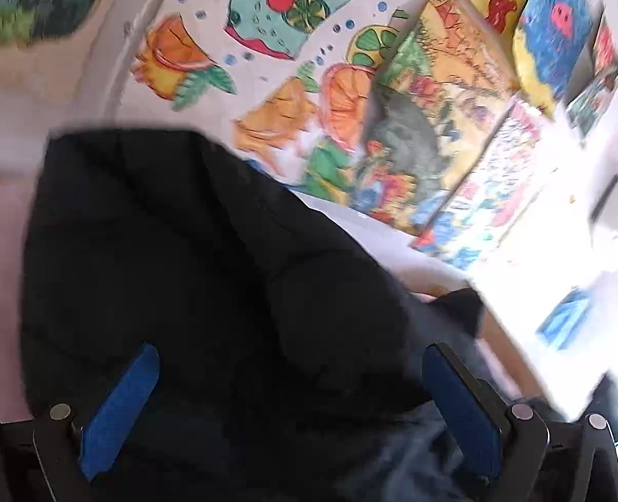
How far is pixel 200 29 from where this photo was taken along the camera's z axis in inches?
9.62

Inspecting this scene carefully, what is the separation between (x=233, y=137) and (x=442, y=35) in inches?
12.56

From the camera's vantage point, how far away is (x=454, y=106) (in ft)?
1.38

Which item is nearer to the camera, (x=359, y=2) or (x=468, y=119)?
(x=359, y=2)

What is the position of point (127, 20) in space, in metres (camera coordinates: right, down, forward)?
(-0.171, -0.225, 0.208)

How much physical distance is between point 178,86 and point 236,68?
0.208ft

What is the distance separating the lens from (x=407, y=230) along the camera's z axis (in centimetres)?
57.6

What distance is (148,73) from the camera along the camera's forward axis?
250 mm

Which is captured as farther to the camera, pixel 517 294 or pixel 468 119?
pixel 517 294

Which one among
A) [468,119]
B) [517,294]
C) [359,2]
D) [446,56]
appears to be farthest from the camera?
[517,294]

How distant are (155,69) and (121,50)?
0.04 m

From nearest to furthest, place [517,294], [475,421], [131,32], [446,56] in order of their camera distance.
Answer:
[475,421], [131,32], [446,56], [517,294]

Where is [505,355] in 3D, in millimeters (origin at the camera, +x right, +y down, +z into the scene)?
(432, 225, 570)

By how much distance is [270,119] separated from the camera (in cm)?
34.1

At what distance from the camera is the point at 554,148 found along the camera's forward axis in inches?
22.59

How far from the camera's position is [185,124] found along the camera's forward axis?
0.988 ft

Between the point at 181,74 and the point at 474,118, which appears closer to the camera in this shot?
the point at 181,74

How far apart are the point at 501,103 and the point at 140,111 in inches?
21.76

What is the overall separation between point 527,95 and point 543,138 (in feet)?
0.56

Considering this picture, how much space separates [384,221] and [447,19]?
351mm

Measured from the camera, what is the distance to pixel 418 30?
1.056 ft

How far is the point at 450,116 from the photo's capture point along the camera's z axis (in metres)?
0.43

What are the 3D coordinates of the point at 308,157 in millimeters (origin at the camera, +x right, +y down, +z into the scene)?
(0, -121, 400)
